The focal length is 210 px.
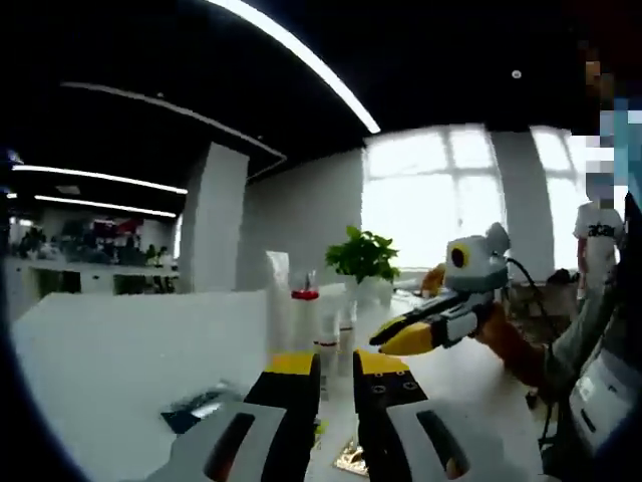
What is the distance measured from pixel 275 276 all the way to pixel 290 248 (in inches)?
120.99

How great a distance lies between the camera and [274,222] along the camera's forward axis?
3522 millimetres

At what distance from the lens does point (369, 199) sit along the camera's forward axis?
8.840 ft

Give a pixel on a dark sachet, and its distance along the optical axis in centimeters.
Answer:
(201,408), 16.0 centimeters

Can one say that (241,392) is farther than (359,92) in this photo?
No

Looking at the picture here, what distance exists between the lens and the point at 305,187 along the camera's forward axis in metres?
3.252

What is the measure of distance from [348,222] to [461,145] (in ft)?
6.092

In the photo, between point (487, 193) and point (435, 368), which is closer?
point (435, 368)

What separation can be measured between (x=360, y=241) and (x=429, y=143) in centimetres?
218.2

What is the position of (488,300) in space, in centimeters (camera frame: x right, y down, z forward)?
(16.4, 5.0, 17.7)

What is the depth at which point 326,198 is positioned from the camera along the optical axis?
301.7 cm

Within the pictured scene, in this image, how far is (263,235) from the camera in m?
3.630

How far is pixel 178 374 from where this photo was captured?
8.47 inches

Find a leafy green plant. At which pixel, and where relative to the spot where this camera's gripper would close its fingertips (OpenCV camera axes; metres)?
[363,255], offset (0.151, -0.040, 0.869)

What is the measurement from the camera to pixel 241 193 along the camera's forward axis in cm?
298.1

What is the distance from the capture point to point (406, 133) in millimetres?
2461

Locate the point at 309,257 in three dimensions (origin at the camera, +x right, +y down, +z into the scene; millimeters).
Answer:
(-323, 61, 3077)

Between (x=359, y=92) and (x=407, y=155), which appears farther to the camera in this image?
(x=407, y=155)

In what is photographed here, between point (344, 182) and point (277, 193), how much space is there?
132.2 cm
